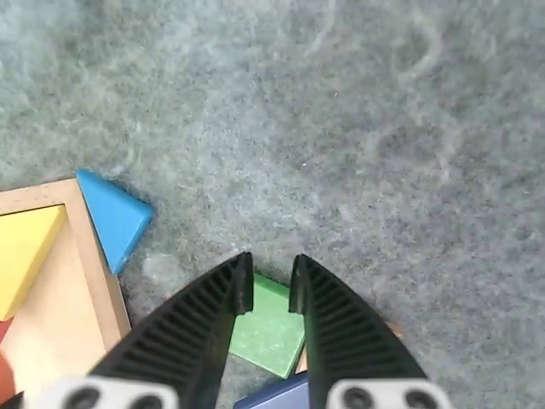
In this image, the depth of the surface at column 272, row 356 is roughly 166mm.
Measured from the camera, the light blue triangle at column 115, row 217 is 166mm away.
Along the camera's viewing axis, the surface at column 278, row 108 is 154mm out.
